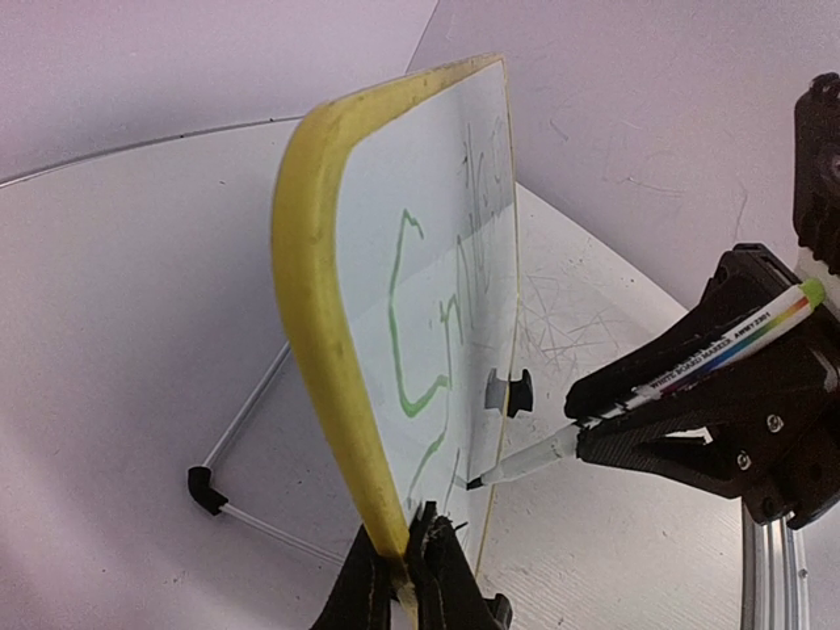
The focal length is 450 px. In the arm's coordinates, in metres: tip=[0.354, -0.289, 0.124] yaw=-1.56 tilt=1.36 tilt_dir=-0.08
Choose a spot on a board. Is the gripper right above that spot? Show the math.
Board: at (395, 252)
Where the gripper would land: (410, 533)
Gap right in the image: about -0.025 m
Gap up in the image: about 0.018 m
Image right, in the arm's axes = (cos(yaw), sin(yaw)) = (cos(-1.56), sin(-1.56)) = (0.011, -1.000)
Image up, in the arm's axes = (-sin(yaw), cos(yaw)) = (1.000, 0.011)
Move = gap right * image right + gap up * image up = -0.025 * (0.011, -1.000) + 0.018 * (1.000, 0.011) = (0.018, 0.025) m
New position = tip + move = (0.354, -0.289) + (0.018, 0.025) = (0.372, -0.264) m
Length of the move = sqrt(0.018^2 + 0.025^2) = 0.031 m
Lined up (within 0.02 m)? 0.031 >= 0.02, so no
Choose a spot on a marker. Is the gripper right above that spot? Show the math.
Marker: at (797, 302)
Where the gripper would land: (410, 533)
Gap right in the image: about 0.092 m
Gap up in the image: about 0.037 m
Image right, in the arm's axes = (cos(yaw), sin(yaw)) = (cos(-1.56), sin(-1.56)) = (0.011, -1.000)
Image up, in the arm's axes = (-sin(yaw), cos(yaw)) = (1.000, 0.011)
Move = gap right * image right + gap up * image up = 0.092 * (0.011, -1.000) + 0.037 * (1.000, 0.011) = (0.038, -0.092) m
New position = tip + move = (0.354, -0.289) + (0.038, -0.092) = (0.392, -0.381) m
Length of the move = sqrt(0.038^2 + (-0.092)^2) = 0.100 m
Lined up (within 0.02 m)? 0.100 >= 0.02, so no
